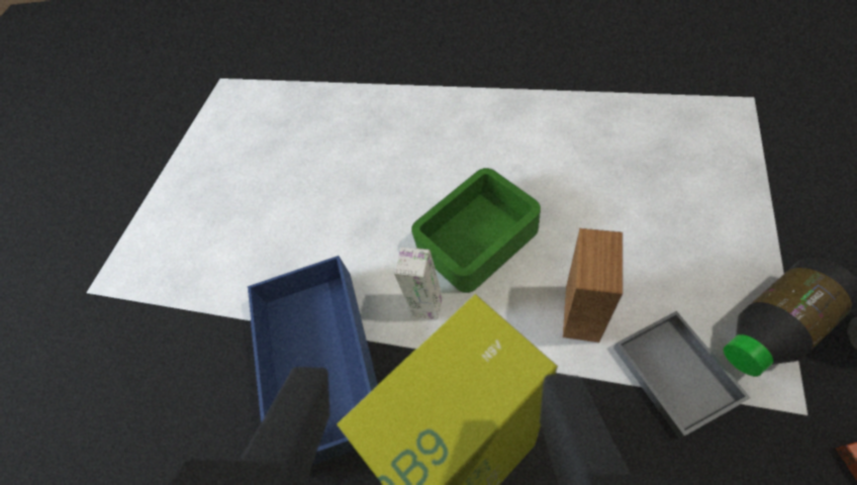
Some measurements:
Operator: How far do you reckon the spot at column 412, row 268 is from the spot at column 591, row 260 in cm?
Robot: Approx. 13.5 centimetres.
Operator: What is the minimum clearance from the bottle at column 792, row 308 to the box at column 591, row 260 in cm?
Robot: Approx. 9.0 centimetres.
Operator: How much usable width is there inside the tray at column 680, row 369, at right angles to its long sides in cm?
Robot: Approx. 5.6 centimetres.
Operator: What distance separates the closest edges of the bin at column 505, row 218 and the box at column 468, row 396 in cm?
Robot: Approx. 10.3 centimetres.
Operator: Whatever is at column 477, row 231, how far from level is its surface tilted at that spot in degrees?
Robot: Approx. 0°.
